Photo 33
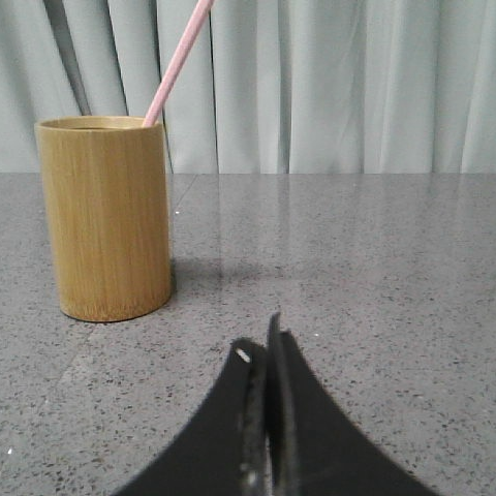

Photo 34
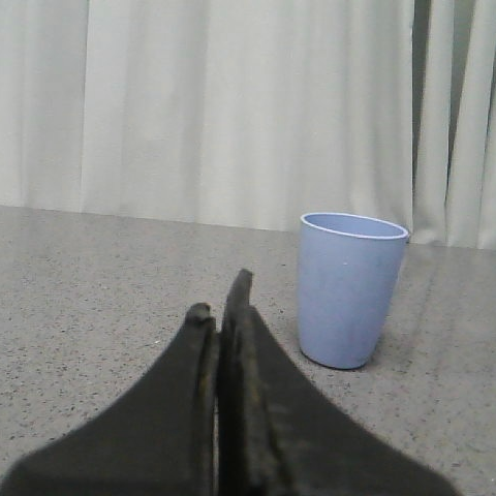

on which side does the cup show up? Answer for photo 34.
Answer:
right
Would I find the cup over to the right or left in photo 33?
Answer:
left
